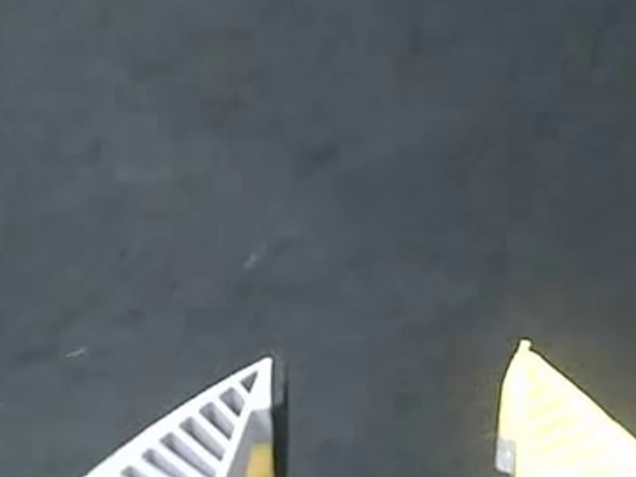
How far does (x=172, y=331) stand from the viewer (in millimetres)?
214

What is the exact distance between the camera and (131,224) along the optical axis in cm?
22.9

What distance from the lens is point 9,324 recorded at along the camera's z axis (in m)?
0.210

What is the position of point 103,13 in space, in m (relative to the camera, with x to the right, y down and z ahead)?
(-0.072, -0.075, 0.267)

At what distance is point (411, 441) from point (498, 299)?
0.050 metres

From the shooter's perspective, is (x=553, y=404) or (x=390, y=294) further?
(x=390, y=294)

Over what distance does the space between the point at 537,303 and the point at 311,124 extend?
0.089 meters

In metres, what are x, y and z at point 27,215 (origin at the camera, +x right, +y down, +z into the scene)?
(-0.083, -0.006, 0.227)

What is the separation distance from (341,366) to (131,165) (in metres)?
0.088

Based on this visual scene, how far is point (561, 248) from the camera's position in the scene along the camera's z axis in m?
0.240

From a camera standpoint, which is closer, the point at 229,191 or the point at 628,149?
the point at 229,191

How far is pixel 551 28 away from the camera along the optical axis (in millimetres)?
286

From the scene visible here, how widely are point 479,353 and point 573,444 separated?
0.120 metres

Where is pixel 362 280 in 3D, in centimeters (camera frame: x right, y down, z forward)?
(1.3, 1.2, 22.8)

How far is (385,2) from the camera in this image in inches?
11.17

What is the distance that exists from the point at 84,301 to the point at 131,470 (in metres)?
0.126

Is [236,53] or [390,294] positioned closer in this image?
[390,294]

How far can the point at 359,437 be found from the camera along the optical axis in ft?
0.672

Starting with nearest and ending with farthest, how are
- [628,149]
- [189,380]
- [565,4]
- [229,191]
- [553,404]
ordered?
1. [553,404]
2. [189,380]
3. [229,191]
4. [628,149]
5. [565,4]

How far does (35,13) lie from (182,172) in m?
0.080

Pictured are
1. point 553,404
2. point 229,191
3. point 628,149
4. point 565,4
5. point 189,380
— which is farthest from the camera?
point 565,4

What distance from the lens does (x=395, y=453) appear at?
204 millimetres

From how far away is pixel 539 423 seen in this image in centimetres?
10.6
